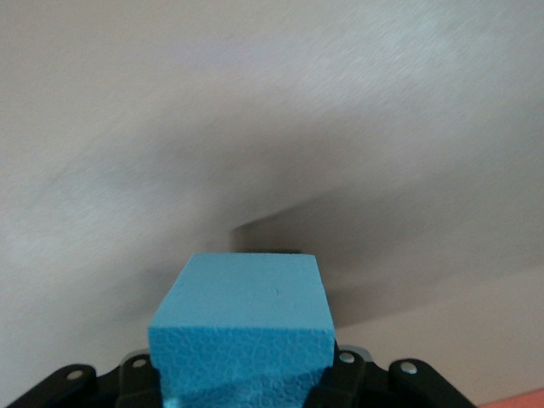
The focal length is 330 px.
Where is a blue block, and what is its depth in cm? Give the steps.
Position in the image: (242, 329)
Opposite edges: (149, 330), (333, 330)
Span in the image = 333 - 149 = 184 px
Real span: about 5.6 cm
Depth = focal length * real span / span in the image = 330 * 5.6 / 184 = 10.0 cm
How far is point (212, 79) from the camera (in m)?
0.155
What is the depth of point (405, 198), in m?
0.160
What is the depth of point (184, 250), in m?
0.181
